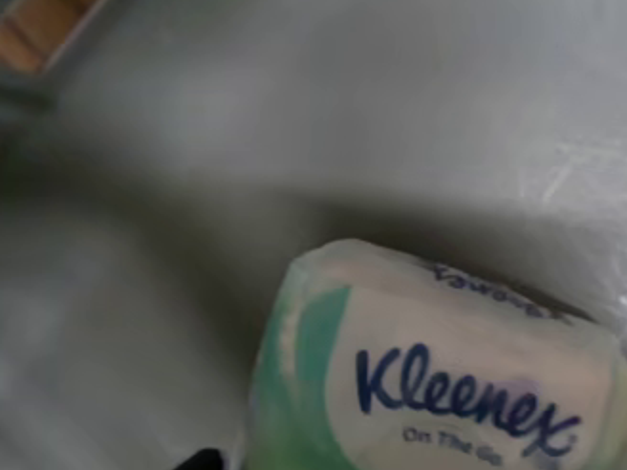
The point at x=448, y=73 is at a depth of 97mm.
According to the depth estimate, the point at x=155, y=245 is 112mm from the camera.
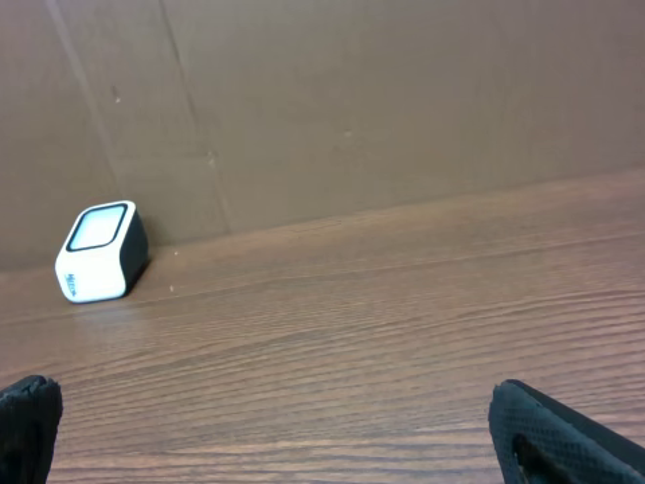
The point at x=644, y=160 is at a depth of 608mm.
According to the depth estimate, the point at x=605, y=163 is 610mm from the camera.
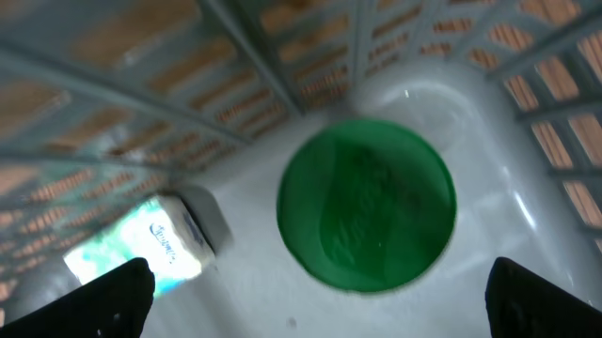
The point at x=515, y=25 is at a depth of 128mm.
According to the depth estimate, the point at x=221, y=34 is 78mm from the camera.
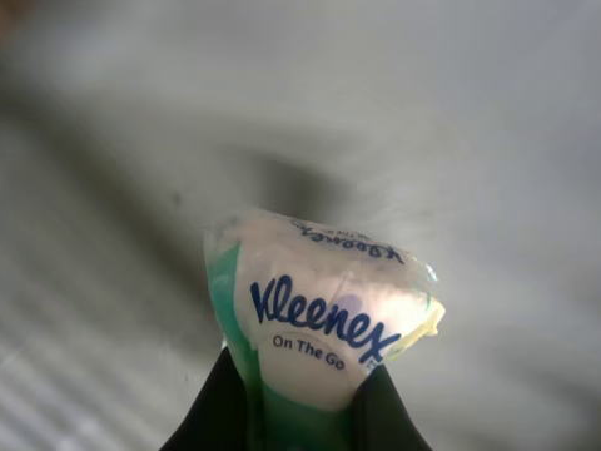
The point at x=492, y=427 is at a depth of 167mm.
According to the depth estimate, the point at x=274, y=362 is 71mm from the camera.
